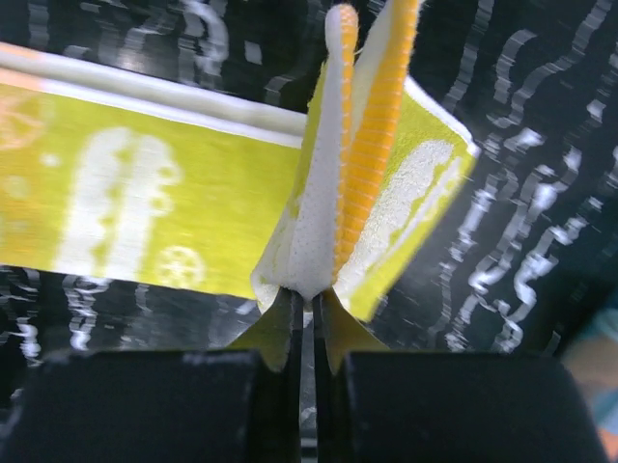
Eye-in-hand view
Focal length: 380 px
1. What's the camera's distance to the point at x=134, y=247? [centimeters] Digits only.
24.4
2. The point at x=515, y=95 is how far from the camera? [centimeters] Digits only.
23.7
3. Measure the point at x=372, y=119 to the point at x=116, y=428, straight line. [centimeters] Digits only.
11.0
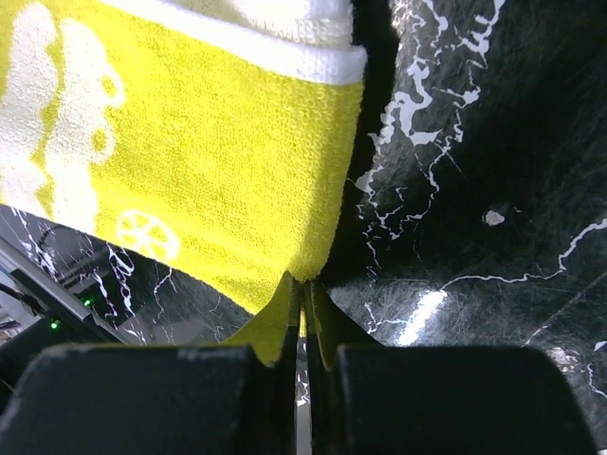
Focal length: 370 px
4. What's the camera's distance to the point at x=517, y=86? [centimeters] Digits only.
7.9
5. The point at x=45, y=346 is how far from the camera? [centimeters] Digits only.
39.3
6. Measure the point at x=246, y=29 to the point at x=247, y=249, straight line. [centimeters] Digits only.
7.4
